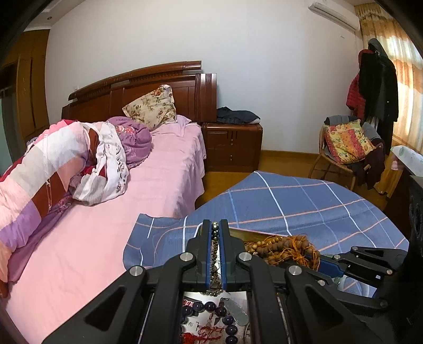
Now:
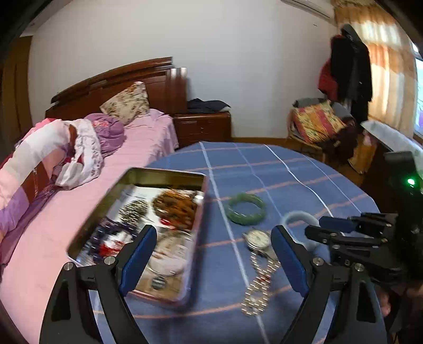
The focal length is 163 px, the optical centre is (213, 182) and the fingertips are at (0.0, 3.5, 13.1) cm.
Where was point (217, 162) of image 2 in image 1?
[287, 207]
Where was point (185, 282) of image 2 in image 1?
out of view
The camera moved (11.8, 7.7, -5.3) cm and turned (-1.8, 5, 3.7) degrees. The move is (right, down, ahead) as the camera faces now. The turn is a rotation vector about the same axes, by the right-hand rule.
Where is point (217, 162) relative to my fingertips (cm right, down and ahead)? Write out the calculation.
In image 1: (287, 207)
Lens distortion: too large to triangulate
Depth ≈ 37.1 cm
Right of the camera = (x - centre x) × depth / focal length = (217 - 213) × 37.1 / 163 = 0.9 cm
Down from the camera = (y - centre y) × depth / focal length = (162 - 182) × 37.1 / 163 = -4.6 cm
Offset = (right, down, depth) - fingertips = (0.9, -4.6, 37.1) - (0.0, 3.5, 13.1) = (0.9, -8.1, 24.0) cm
Is that point where the fingertips would close? no
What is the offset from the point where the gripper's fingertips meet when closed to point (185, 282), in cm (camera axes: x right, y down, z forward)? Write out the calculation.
In image 1: out of view, so can't triangulate
Depth ≈ 12.4 cm
Right of the camera ≈ -2.5 cm
Down from the camera ≈ 8.9 cm
Offset = (right, down, depth) - fingertips = (-2.5, 8.9, 12.4) - (0.0, 3.5, 13.1) = (-2.5, 5.4, -0.7) cm
Is that point where the fingertips would close? no
